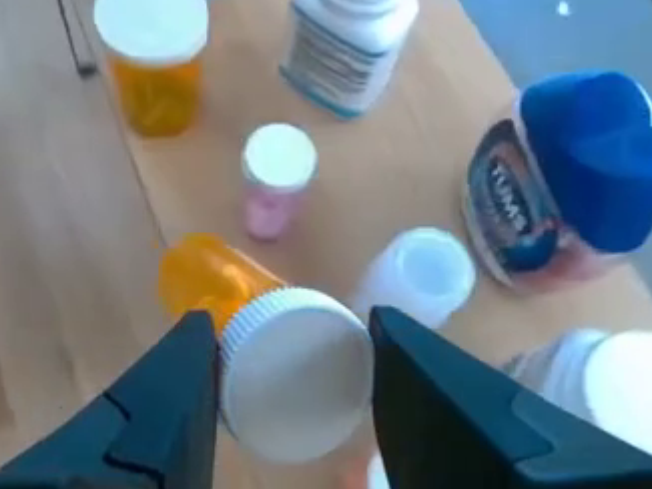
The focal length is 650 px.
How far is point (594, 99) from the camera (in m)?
0.225
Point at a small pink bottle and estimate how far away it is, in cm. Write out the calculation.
Location: (277, 145)
Endpoints: (247, 182), (309, 182)
Size in pixels = 309 − 247 = 62 px
Actual size ≈ 2.3 cm
Distance from the camera = focal length × actual size ÷ size in pixels = 650 × 2.3 ÷ 62 = 24.1 cm
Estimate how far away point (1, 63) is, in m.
0.491
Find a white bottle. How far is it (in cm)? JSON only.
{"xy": [354, 7], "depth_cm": 25.7}
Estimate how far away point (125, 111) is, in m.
0.301
